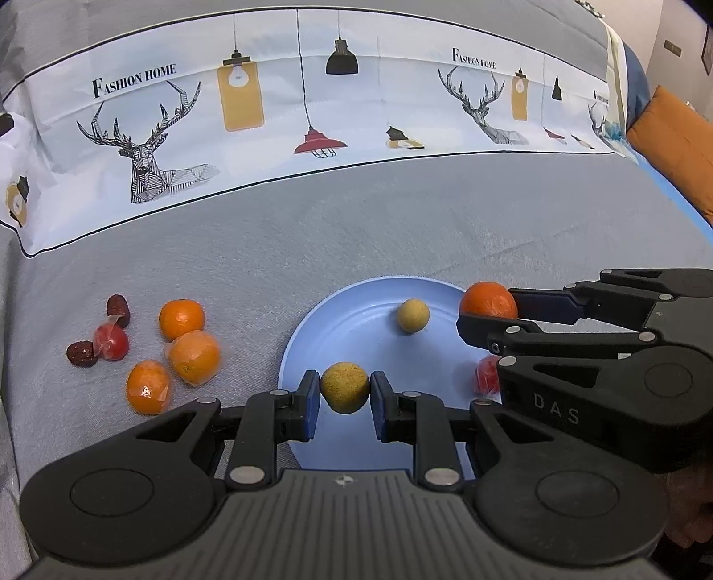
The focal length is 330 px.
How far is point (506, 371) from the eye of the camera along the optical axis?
11.3 cm

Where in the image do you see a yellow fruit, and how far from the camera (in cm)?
[344, 387], 14.9 cm

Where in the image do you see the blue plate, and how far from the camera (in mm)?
[311, 330], 246 mm

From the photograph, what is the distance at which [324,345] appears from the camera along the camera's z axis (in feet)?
0.82

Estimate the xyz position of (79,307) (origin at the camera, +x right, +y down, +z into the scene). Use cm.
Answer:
(-26.5, 0.9, 25.0)

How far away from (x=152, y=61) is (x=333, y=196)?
1.128ft

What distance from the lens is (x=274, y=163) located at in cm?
42.3

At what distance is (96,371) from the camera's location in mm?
218

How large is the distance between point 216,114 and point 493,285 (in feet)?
1.44

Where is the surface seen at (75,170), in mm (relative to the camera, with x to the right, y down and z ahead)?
(-407, -192, 342)

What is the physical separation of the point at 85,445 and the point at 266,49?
0.54 m

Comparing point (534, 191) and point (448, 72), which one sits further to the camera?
point (448, 72)

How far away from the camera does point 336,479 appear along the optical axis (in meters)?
0.06

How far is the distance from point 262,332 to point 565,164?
0.69 m

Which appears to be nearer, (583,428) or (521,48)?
(583,428)

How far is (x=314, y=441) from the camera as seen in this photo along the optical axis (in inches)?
8.12

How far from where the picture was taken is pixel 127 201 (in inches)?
13.99

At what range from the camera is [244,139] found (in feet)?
1.41

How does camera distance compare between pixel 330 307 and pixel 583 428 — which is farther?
pixel 330 307
